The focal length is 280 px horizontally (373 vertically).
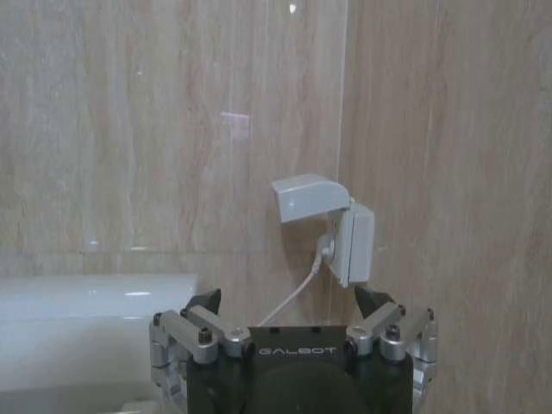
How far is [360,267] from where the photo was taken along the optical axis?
37.8 centimetres

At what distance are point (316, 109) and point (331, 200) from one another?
15.5 cm

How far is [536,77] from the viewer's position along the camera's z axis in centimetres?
17.3

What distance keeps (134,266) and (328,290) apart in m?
0.33

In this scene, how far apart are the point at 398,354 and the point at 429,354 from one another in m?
0.04

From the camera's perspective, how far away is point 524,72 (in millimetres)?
180

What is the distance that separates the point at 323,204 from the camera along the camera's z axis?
360 mm

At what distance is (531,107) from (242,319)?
1.414ft

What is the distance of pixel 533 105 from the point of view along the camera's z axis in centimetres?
17.6

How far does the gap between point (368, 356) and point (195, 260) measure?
0.39 m

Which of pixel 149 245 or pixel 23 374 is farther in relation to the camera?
pixel 149 245

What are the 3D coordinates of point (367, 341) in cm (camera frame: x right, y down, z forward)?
(3.9, 4.3, 12.3)

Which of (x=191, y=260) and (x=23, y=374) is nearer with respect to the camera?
(x=23, y=374)

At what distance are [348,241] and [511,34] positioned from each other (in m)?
0.23

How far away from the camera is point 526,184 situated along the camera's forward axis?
0.586 ft

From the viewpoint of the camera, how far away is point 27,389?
1.019 feet

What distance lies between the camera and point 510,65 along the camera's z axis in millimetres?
190

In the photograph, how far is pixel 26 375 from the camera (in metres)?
0.32

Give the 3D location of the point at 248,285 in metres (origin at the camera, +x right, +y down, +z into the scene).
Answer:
(-0.052, 0.096, 0.487)

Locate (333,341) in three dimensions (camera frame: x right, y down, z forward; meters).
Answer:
(0.025, 0.045, 0.129)
